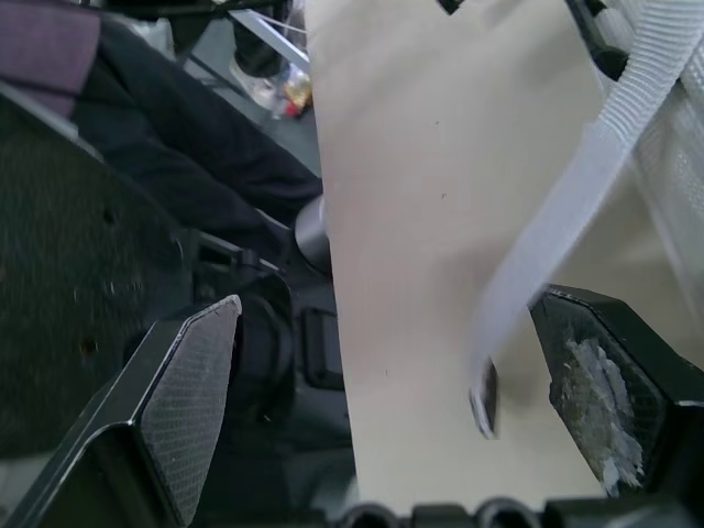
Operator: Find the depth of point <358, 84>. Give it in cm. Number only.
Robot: 23.5
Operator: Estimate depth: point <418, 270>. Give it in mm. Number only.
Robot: 173
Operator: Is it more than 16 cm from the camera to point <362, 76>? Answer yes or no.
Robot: yes
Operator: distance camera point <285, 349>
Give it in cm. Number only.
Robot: 33.3
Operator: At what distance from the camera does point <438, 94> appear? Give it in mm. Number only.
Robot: 197
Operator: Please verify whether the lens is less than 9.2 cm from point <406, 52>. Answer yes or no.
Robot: no
